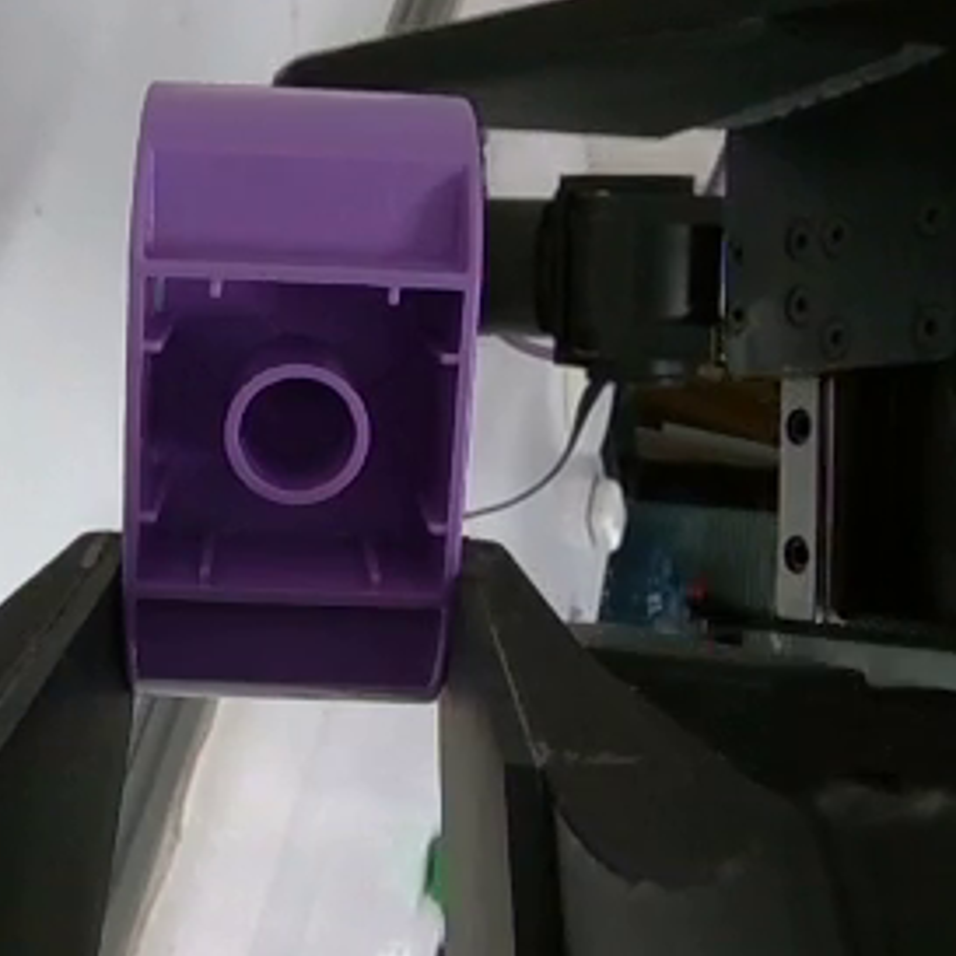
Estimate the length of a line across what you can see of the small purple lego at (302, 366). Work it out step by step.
Physical span ≈ 5.7 cm
Endpoints: (294, 688), (310, 93)
Span in the image = sqrt((310 - 294)^2 + (688 - 93)^2) = 595 px
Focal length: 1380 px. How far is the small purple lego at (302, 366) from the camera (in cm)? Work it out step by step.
Depth = focal length * physical span / span in the image = 1380 * 5.7 / 595 = 13.2 cm
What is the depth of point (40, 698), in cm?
10.0
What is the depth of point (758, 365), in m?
0.215
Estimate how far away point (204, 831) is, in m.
0.469
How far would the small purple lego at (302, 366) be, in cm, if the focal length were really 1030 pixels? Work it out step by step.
Depth = focal length * physical span / span in the image = 1030 * 5.7 / 595 = 9.9 cm
